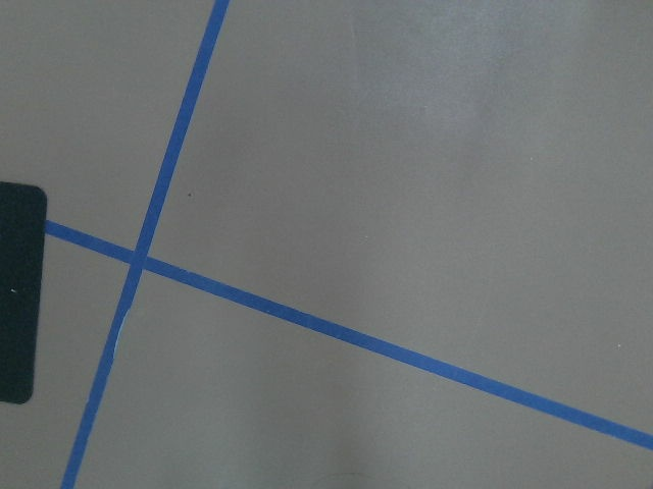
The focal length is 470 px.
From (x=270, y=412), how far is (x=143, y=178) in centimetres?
19.3

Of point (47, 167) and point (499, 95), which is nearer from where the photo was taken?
point (499, 95)

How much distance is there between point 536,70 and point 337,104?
13.3 centimetres

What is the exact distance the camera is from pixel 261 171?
33.1 cm

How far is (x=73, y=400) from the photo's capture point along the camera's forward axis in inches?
13.96

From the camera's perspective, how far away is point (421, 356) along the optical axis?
0.331 metres

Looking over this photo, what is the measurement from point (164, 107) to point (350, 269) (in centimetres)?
17.4

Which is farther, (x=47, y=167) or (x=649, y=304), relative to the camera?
(x=47, y=167)

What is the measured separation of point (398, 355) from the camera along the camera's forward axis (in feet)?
1.092

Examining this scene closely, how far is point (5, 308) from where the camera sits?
353mm

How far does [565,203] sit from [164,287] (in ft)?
0.938

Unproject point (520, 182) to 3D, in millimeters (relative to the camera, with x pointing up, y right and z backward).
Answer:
(40, 131, -317)

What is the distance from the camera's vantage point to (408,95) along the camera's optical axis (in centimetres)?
31.9

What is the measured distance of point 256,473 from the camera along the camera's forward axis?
347mm

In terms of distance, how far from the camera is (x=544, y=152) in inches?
12.39

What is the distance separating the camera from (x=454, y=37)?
314 mm

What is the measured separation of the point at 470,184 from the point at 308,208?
0.112 m

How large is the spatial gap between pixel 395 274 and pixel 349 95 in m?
0.128

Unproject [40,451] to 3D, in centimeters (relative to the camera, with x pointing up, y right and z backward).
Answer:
(-16.1, -22.0, -36.0)

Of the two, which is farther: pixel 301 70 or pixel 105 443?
pixel 105 443

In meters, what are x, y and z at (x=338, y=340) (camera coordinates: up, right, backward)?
(-0.070, 0.008, -0.335)
